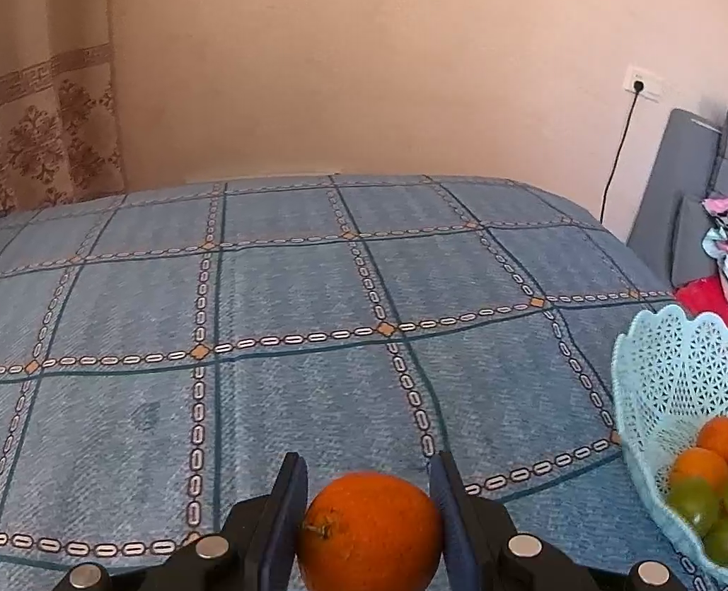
**Looking at this photo, what's the depth of the basket @ [688, 366]? [centimeters]**
Roughly 25.4 cm from the viewpoint.

**Depth of the surface at [559, 395] from the viewer? [centimeters]**
The depth is 26.1 cm.

**So how far away from us is the orange @ [371, 548] in this picture? [centimeters]**
Estimated at 8.2 cm.

**What distance separates the blue checked bedspread @ [161, 394] from the camera? [centimeters]**
23.7 cm, roughly.

**How far is the surface at [355, 312] from where the picture was taken? [centimeters]**
About 31.0 cm.

